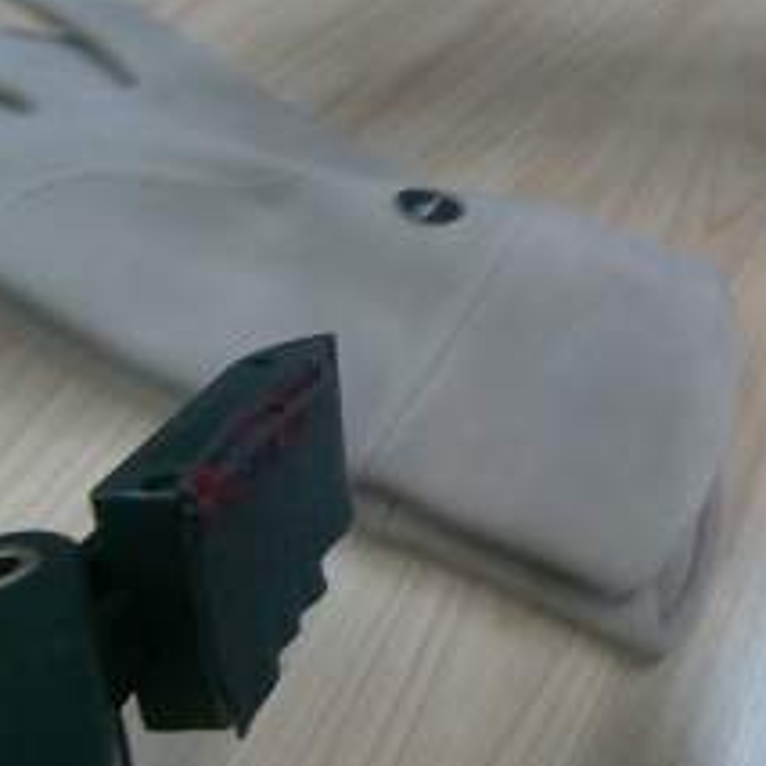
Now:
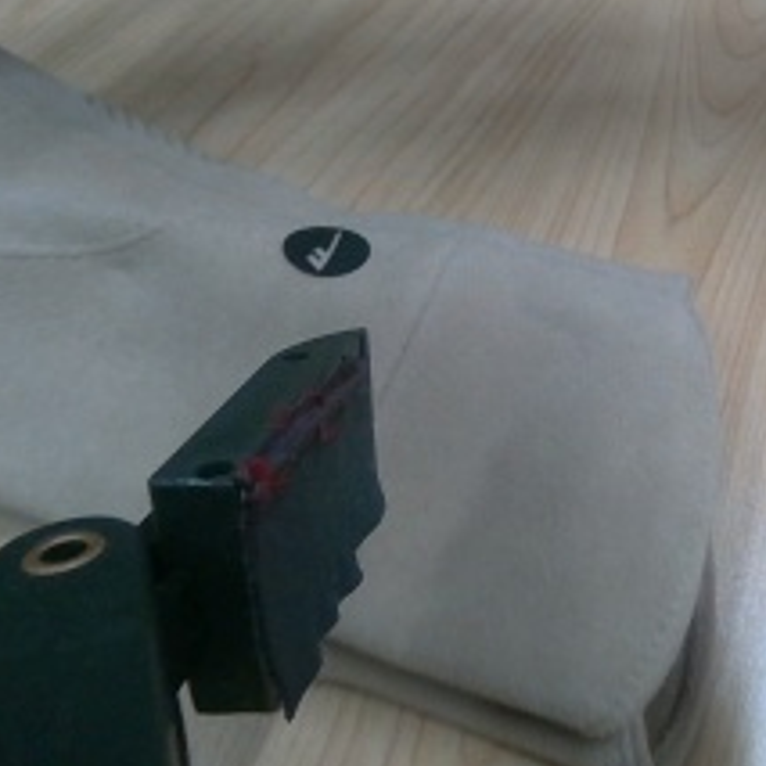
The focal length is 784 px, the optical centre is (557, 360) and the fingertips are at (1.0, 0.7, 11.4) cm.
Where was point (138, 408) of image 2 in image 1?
[270, 311]
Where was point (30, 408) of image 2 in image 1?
[193, 293]
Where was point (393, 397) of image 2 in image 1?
[473, 322]
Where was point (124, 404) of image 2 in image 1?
[259, 307]
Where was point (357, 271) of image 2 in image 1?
[454, 222]
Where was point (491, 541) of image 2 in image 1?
[545, 434]
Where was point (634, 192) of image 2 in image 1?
[681, 204]
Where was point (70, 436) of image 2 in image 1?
[215, 327]
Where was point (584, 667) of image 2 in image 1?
[609, 532]
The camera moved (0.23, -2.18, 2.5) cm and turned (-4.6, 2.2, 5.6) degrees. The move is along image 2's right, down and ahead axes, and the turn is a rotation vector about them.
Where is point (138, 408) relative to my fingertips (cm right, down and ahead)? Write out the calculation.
Match in image 1: (270, 311)
Lens distortion: small
Without the rotation = (270, 311) rotated by (4.6, -2.2, -5.6) degrees = (227, 277)
Parallax in y = 277 - 408 = -131 px
Pixels from centre = 277 - 360 = -83 px
Depth = (focal length × move down - pixels from centre × move ahead) / parallax = (784 × (-2.18) - (-83) × 2.5) / (-131) = (-1709.12 - (-207.5)) / (-131) = -1501.62 / (-131) = 11.5 cm
Right of the camera = (x - centre x) × depth / focal length = (138 - 557) × 11.5 / 784 = -6.1 cm
Down from the camera = (y - centre y) × depth / focal length = (408 - 360) × 11.5 / 784 = 0.7 cm
From the fingertips = (right, down, depth) - fingertips = (-6.1, 0.7, 11.5) - (1.0, 0.7, 11.4) = (-7.1, 0.0, 0.1) cm
Would closing now pinch that exact spot? no
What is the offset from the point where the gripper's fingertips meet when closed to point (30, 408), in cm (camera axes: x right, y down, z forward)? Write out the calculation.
Match in image 1: (193, 293)
Lens distortion: small
Without the rotation = (193, 293) rotated by (4.6, -2.2, -5.6) degrees = (144, 266)
Parallax in y = 266 - 408 = -142 px
Pixels from centre = 266 - 360 = -94 px
Depth = (focal length × move down - pixels from centre × move ahead) / parallax = (784 × (-2.18) - (-94) × 2.5) / (-142) = (-1709.12 - (-235)) / (-142) = -1474.12 / (-142) = 10.4 cm
Right of the camera = (x - centre x) × depth / focal length = (30 - 557) × 10.4 / 784 = -7.0 cm
Down from the camera = (y - centre y) × depth / focal length = (408 - 360) × 10.4 / 784 = 0.6 cm
From the fingertips = (right, down, depth) - fingertips = (-7.0, 0.6, 10.4) - (1.0, 0.7, 11.4) = (-8.0, -0.1, -1.0) cm
Would closing now pinch that exact spot? no
